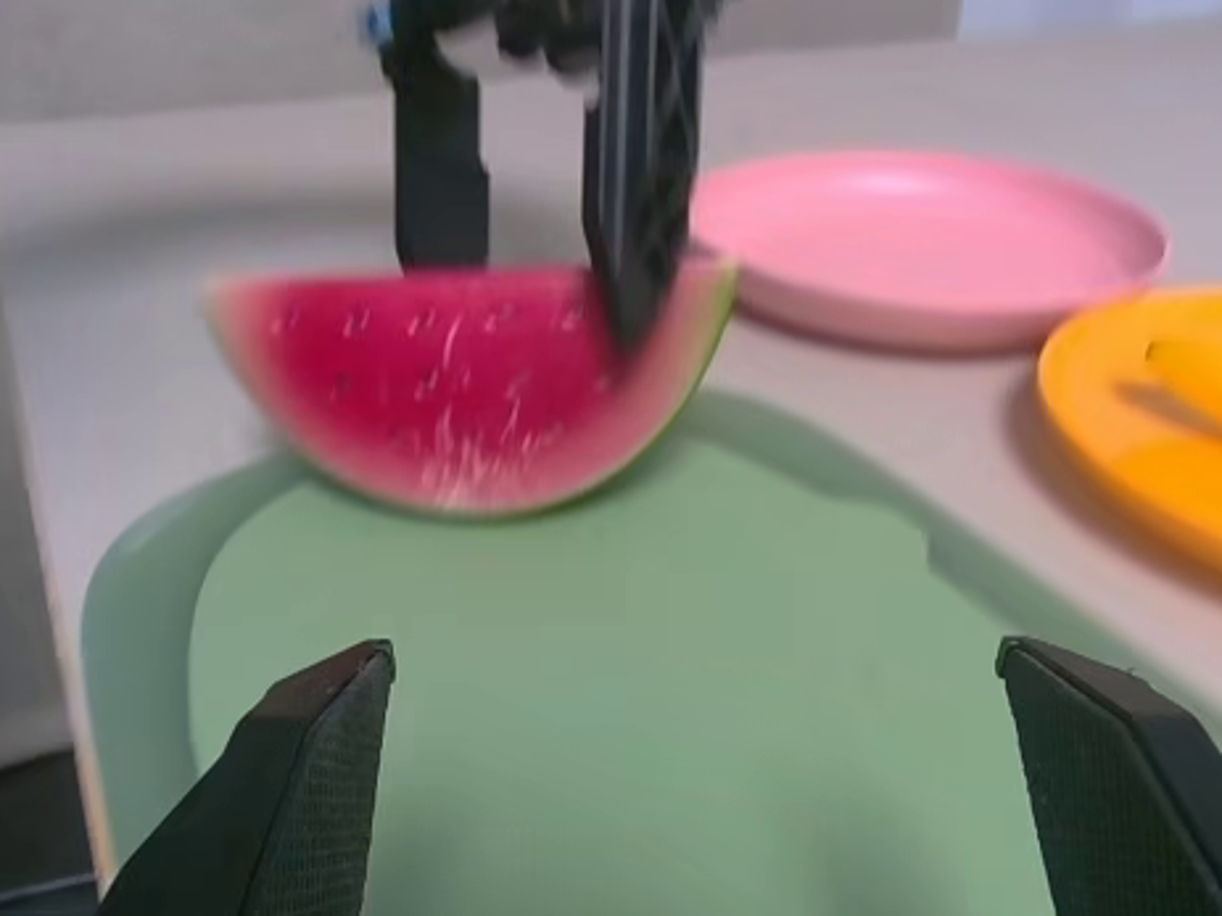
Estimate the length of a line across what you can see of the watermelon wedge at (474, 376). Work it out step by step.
Physical size ≈ 6.3 cm
Opposite edges: (470, 271), (480, 517)
Size in the image = sqrt((480 - 470)^2 + (517 - 271)^2) = 246 px
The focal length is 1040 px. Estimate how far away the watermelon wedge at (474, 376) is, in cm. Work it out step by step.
Distance = focal length * physical size / size in the image = 1040 * 6.3 / 246 = 26.6 cm
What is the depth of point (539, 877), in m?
0.195
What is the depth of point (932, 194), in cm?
48.3
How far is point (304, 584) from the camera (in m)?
0.263
